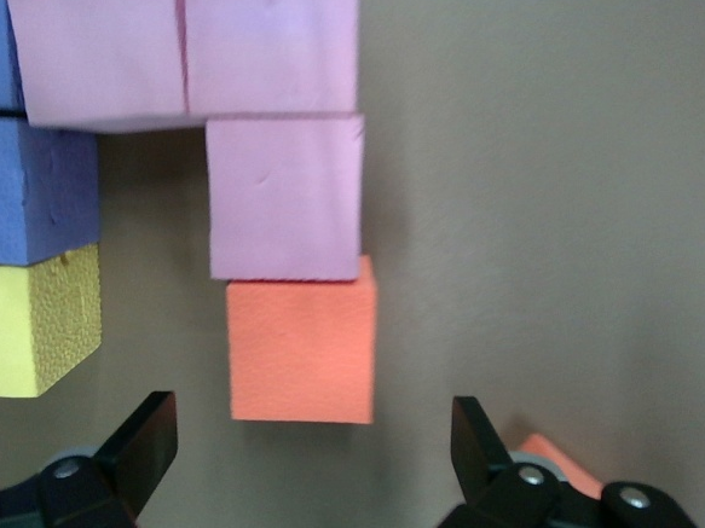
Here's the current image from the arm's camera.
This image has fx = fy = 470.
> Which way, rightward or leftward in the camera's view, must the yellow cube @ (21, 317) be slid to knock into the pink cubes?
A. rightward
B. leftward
A
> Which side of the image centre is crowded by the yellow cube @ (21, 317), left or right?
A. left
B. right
A
